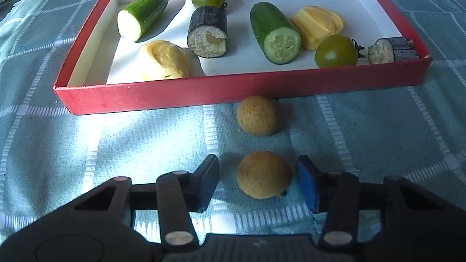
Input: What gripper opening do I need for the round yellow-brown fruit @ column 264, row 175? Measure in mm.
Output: It's about 30 mm across.
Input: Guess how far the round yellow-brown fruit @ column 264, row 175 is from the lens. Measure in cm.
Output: Close to 14.3 cm.
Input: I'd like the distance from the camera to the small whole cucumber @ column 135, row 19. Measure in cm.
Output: Around 22.7 cm.
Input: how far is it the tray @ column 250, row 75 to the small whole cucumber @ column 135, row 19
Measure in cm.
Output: Just about 13.3 cm.
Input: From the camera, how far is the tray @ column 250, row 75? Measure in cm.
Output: About 17.8 cm.
